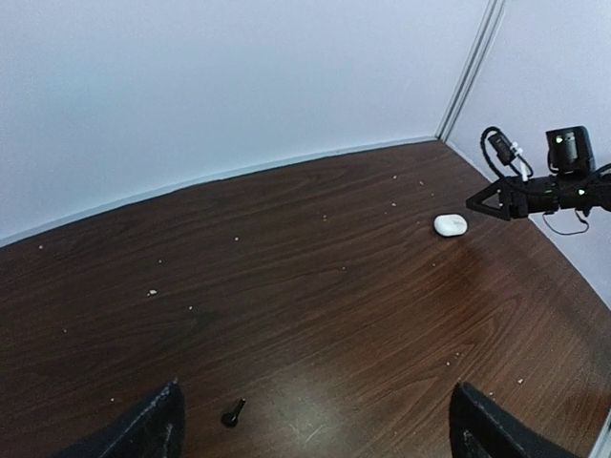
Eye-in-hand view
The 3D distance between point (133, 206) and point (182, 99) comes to 18.1 centimetres.
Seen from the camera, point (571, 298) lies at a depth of 48.2 centimetres.
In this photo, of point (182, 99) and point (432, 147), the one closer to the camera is point (182, 99).
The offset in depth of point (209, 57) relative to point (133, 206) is -5.9 centimetres.
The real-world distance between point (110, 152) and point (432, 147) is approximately 70.2 centimetres.
